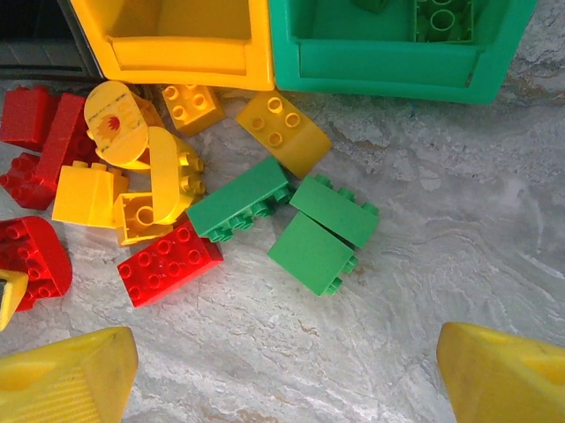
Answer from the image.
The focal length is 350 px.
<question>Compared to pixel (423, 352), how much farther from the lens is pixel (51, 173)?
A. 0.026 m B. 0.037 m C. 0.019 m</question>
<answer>B</answer>
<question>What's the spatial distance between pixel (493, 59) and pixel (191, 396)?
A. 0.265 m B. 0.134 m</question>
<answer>A</answer>
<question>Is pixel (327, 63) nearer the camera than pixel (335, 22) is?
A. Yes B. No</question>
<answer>A</answer>
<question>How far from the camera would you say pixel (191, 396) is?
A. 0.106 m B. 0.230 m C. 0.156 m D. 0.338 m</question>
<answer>B</answer>
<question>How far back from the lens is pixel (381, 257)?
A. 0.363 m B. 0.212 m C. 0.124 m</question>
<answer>B</answer>
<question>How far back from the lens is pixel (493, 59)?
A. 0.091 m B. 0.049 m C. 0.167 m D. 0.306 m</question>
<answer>C</answer>
